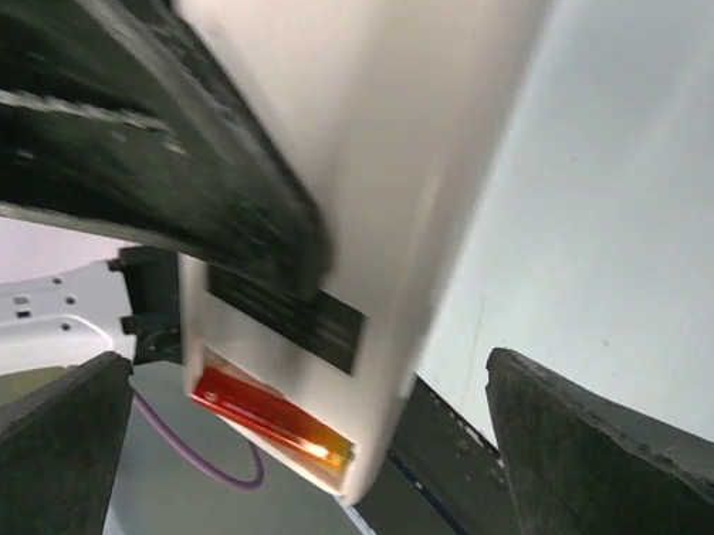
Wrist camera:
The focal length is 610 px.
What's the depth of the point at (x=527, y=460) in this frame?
It's 12.4 centimetres away.

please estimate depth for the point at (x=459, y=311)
It's roughly 40.2 centimetres from the lens.

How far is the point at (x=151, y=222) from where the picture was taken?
Close to 10.9 centimetres.

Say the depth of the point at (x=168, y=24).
I'd estimate 8.9 centimetres.

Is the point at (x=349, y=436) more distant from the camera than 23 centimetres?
no

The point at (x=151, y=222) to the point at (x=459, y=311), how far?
~31.3 centimetres

